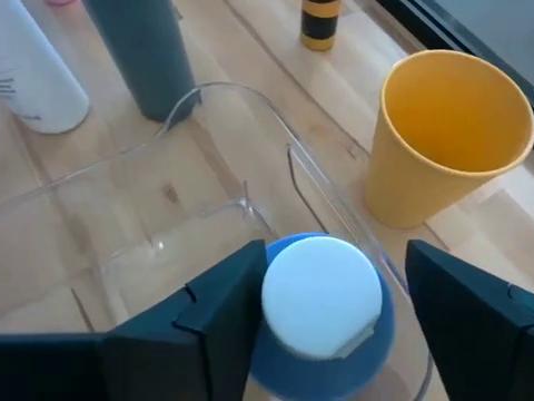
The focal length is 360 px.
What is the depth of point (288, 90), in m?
0.313
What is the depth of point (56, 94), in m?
0.257
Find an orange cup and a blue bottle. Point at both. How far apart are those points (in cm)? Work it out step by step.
Orange cup: pixel (453, 135), depth ≈ 23.3 cm
Blue bottle: pixel (322, 295), depth ≈ 8.5 cm
Offset across the image ≈ 11.0 cm
Depth offset = 23.3 − 8.5 = 14.8 cm
Distance = √(offset across the image² + depth offset²) = √(11.0² + 14.8²) = 18.4 cm
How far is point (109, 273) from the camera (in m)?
0.237
